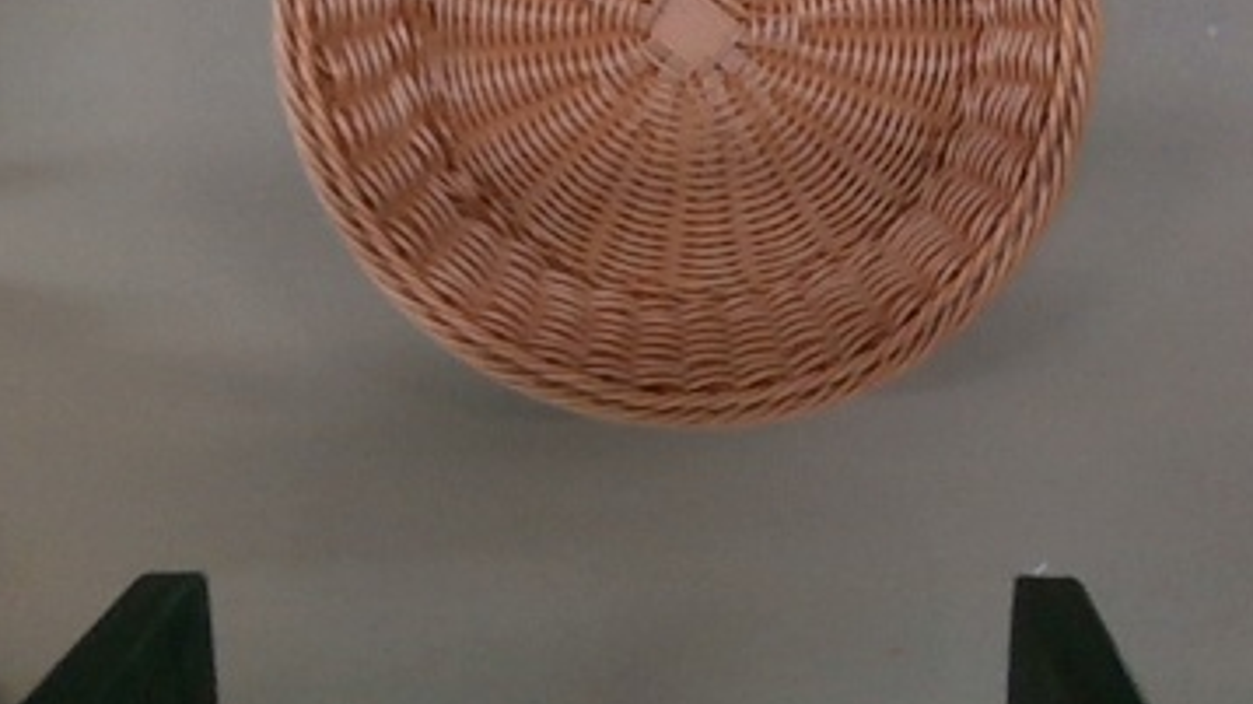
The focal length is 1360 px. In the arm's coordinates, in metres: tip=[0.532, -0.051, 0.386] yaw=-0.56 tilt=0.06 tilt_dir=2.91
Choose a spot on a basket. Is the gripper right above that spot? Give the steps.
Basket: at (684, 1)
Going straight down, the gripper lands at: (743, 118)
Error right in the image: about -0.023 m
Error up in the image: about 0.046 m
Image right, in the arm's axes = (cos(yaw), sin(yaw)) = (cos(-0.56), sin(-0.56)) = (0.847, -0.531)
Image up, in the arm's axes = (-sin(yaw), cos(yaw)) = (0.531, 0.847)
Move = error right * image right + error up * image up = -0.023 * (0.847, -0.531) + 0.046 * (0.531, 0.847) = (0.005, 0.051) m
Goal = tip + move = (0.532, -0.051) + (0.005, 0.051) = (0.537, 0.000) m
Length of the move = sqrt(0.005^2 + 0.051^2) = 0.051 m
Lined up (within 0.02 m)? 0.051 >= 0.02, so no
